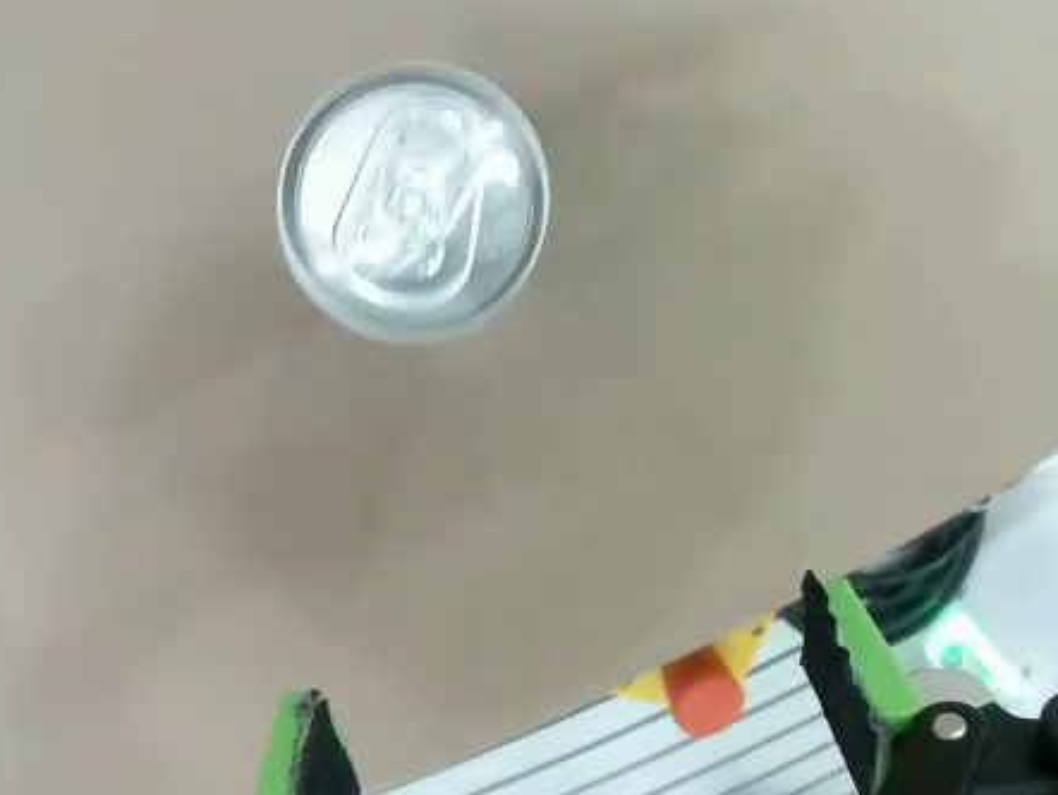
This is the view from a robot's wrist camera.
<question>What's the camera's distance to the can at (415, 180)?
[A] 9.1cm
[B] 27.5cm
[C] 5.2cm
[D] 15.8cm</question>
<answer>[D]</answer>
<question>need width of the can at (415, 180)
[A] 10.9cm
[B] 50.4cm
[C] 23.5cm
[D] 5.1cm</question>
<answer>[D]</answer>
